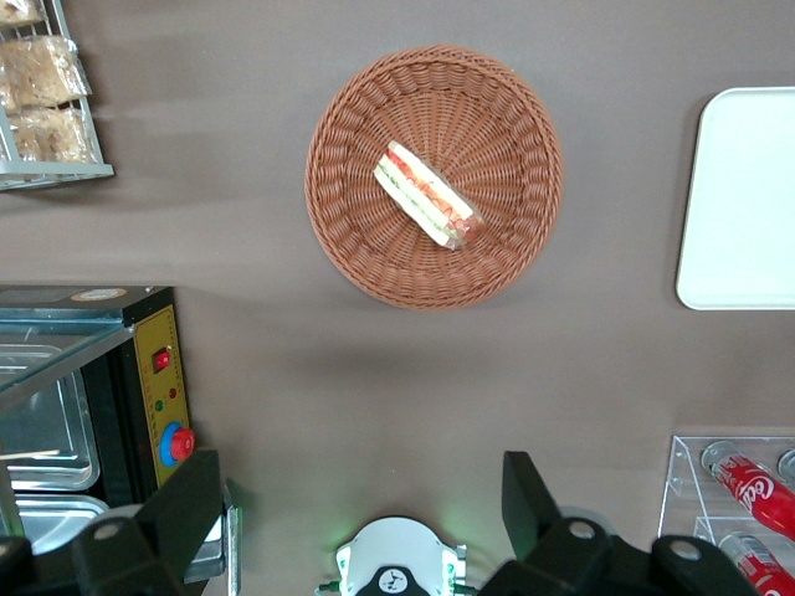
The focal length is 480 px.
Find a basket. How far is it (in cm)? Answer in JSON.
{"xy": [449, 102], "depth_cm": 56.9}
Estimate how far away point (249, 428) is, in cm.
70.9
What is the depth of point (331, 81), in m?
0.575
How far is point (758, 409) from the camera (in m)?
0.664
